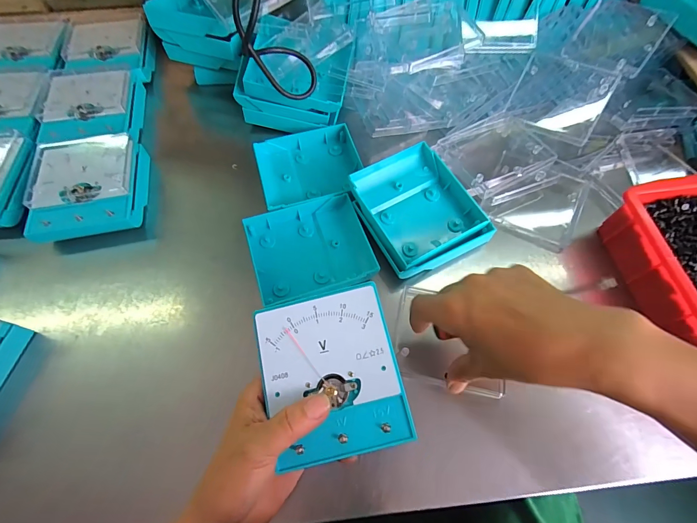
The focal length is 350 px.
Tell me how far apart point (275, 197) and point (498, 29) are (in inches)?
13.35

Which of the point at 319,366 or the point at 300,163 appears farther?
the point at 300,163

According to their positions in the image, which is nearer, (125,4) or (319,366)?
(319,366)

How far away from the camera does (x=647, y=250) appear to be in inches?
12.47

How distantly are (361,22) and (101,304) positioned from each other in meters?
0.43

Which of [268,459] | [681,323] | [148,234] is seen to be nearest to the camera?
[268,459]

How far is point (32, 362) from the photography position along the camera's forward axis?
1.063 feet

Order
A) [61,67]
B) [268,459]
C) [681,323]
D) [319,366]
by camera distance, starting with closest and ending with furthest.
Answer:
1. [268,459]
2. [319,366]
3. [681,323]
4. [61,67]

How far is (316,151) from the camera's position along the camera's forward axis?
0.43 m

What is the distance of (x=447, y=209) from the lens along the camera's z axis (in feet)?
1.22

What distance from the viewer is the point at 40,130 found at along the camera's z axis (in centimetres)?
40.1

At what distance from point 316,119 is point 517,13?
0.966 feet

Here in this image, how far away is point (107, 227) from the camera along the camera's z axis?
0.35m

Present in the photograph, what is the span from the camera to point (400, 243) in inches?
13.71

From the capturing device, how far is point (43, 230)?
0.34 metres

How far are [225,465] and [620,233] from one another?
40.3cm

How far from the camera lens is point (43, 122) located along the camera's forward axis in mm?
405

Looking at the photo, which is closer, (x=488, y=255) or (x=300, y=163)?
(x=488, y=255)

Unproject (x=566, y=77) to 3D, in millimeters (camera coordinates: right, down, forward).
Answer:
(271, -229, 429)

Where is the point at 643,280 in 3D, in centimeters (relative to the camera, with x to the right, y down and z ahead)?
(27.8, 1.8, 32.5)

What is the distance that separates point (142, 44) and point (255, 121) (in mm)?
210

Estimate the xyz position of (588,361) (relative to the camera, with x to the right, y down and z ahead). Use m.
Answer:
(0.129, 0.054, 0.186)

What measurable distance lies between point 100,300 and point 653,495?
1275 mm
